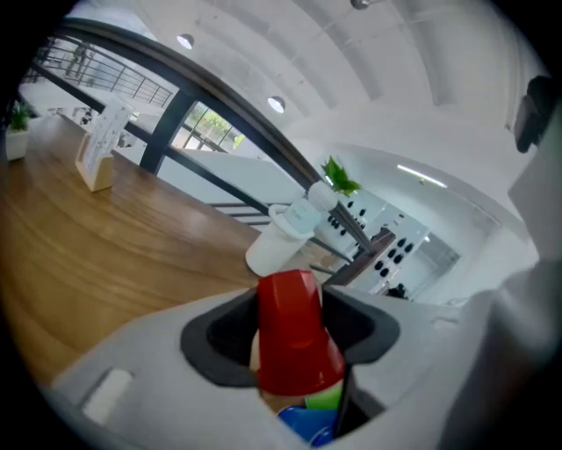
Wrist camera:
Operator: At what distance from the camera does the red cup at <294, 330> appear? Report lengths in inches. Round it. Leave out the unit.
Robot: 3
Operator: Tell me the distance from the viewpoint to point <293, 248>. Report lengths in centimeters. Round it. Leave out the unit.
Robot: 26
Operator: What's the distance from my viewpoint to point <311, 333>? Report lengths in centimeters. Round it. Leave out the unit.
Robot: 8
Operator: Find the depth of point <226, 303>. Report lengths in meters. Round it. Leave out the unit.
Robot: 0.08
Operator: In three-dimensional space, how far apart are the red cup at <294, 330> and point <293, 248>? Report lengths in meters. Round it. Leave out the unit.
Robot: 0.18
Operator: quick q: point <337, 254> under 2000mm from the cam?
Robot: Yes
